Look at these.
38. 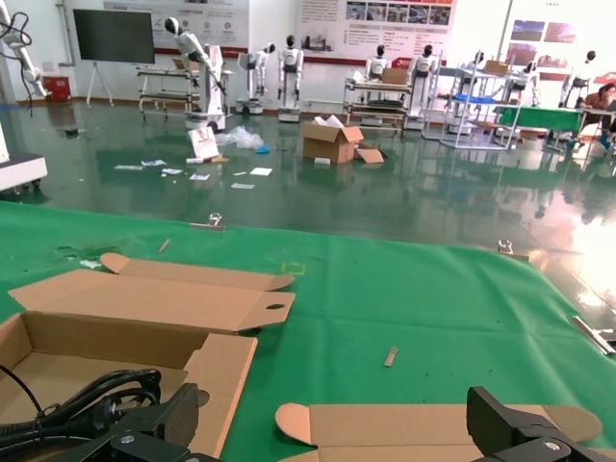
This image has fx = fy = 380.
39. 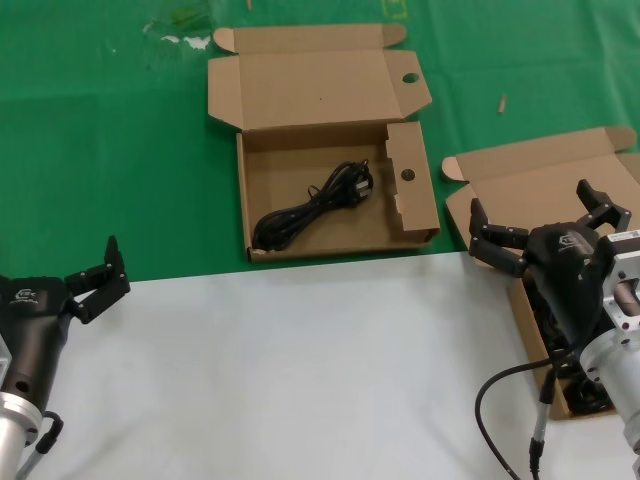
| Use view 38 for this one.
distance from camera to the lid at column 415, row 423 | 0.36 m |
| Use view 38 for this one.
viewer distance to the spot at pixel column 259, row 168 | 3.75 m |
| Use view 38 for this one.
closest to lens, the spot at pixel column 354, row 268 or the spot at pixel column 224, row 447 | the spot at pixel column 224, row 447 |
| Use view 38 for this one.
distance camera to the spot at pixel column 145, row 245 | 0.67 m |
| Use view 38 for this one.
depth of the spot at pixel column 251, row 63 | 5.44 m |
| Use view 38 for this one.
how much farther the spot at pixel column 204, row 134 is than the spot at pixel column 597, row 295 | 1.81 m |
